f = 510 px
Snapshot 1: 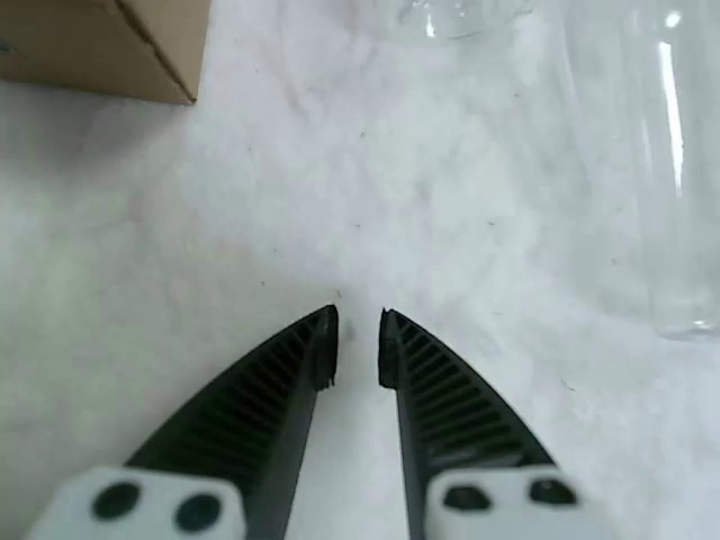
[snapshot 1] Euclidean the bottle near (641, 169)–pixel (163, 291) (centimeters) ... 19.1
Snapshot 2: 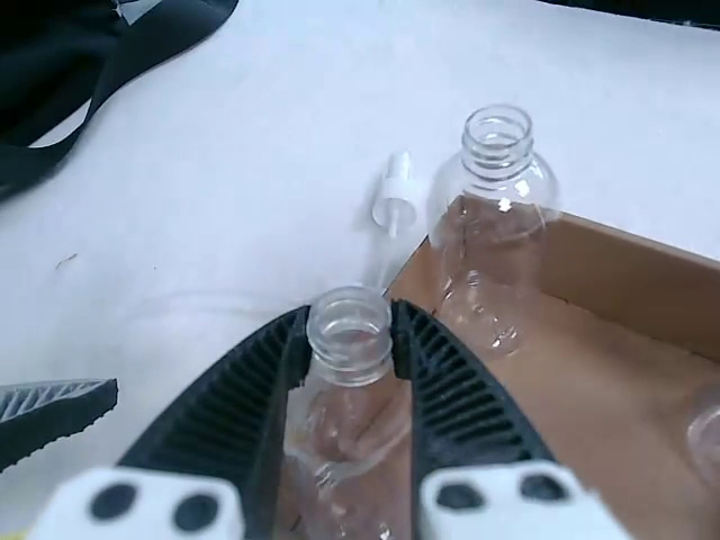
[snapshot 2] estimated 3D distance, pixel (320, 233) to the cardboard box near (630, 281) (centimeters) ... 16.3
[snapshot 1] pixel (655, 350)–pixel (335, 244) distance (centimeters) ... 12.9
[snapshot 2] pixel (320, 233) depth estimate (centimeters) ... 30.1
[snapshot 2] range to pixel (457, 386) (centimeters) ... 10.5
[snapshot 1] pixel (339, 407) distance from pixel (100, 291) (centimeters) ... 9.3
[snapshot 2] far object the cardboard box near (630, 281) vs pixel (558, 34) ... pixel (558, 34)
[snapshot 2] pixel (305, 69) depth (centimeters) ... 42.0
